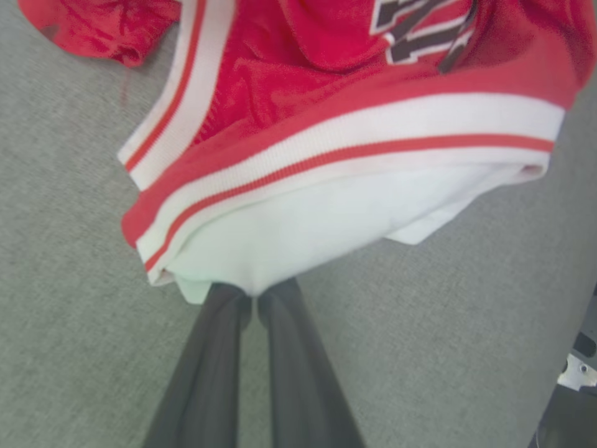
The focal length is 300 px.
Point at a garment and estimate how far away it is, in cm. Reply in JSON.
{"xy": [349, 112], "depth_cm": 8.8}
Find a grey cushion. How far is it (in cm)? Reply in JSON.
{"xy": [28, 335], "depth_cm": 12.1}
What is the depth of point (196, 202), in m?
0.093
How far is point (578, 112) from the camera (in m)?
0.167
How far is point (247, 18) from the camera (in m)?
0.117
